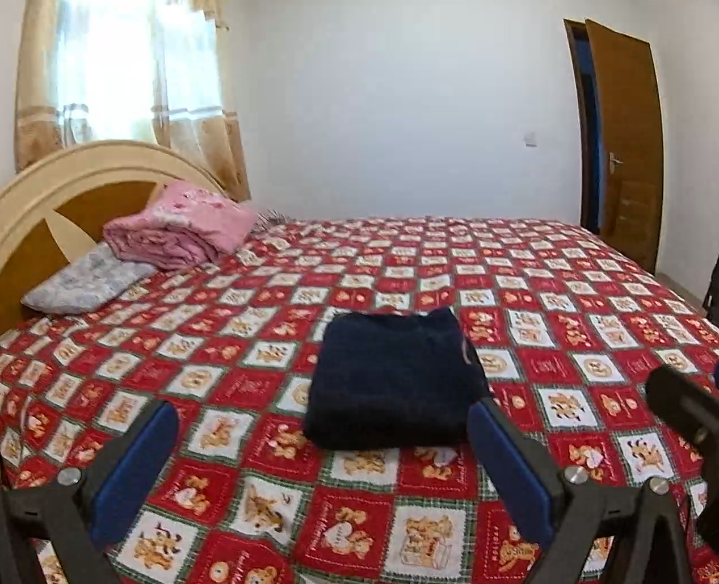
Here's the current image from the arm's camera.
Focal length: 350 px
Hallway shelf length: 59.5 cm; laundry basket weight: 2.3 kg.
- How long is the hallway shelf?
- 59.5 cm
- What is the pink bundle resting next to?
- The pink bundle is next to the headboard, by a grey patterned pillow.
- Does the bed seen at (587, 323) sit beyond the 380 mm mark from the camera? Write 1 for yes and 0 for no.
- 1
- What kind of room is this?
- A bedroom
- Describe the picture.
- Two gripper jaws reach toward a folded dark cloth on a large bed with a red and white patterned cover, with a curtained window and an open door behind.
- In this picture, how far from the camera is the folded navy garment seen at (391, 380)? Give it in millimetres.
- 408 mm
